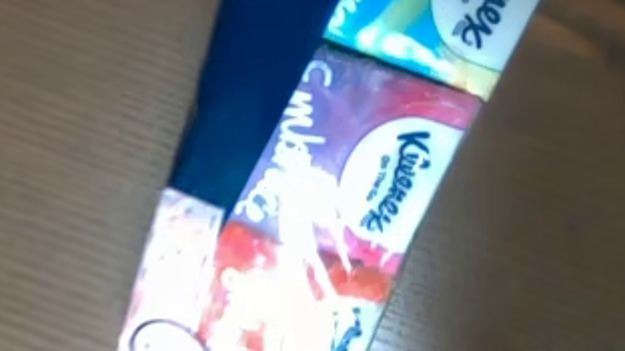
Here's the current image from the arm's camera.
**Point [525, 55] closer than point [265, 55]?**
no

**depth of point [419, 323]
(in centimetres) Reply in plain English.**
Depth: 24.9 centimeters.

**For this image, determine the depth of point [179, 219]. (in centimetres) Reply in plain English.**
It's about 18.2 centimeters away.

**What's the distance to point [319, 285] from the camera position (centimetres)? Reply in plain English.**
I'd estimate 18.2 centimeters.

